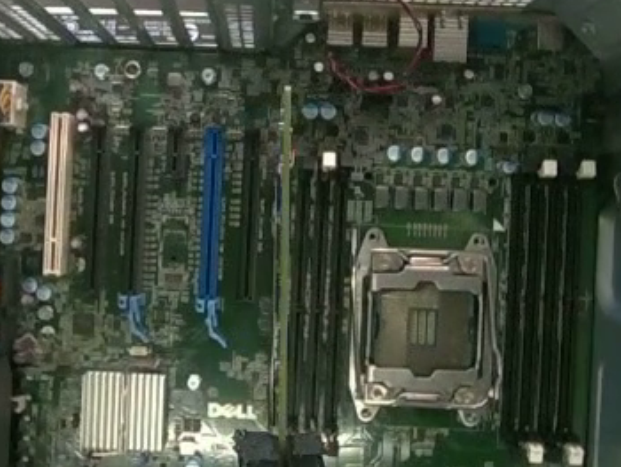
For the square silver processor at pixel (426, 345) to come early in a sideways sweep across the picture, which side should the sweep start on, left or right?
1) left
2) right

2

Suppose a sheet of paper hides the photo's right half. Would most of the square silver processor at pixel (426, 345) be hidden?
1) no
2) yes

2

